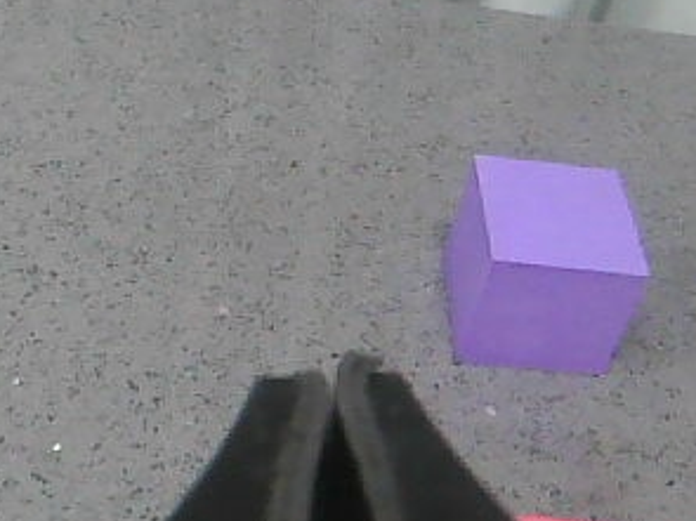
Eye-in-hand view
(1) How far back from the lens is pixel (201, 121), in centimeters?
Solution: Roughly 55 cm
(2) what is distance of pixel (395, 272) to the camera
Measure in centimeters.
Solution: Roughly 50 cm
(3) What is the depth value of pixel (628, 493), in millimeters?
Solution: Roughly 436 mm
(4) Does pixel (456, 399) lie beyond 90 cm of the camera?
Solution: Nope
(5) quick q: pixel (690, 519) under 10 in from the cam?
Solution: Nope
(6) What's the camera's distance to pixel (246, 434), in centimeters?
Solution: Roughly 10 cm
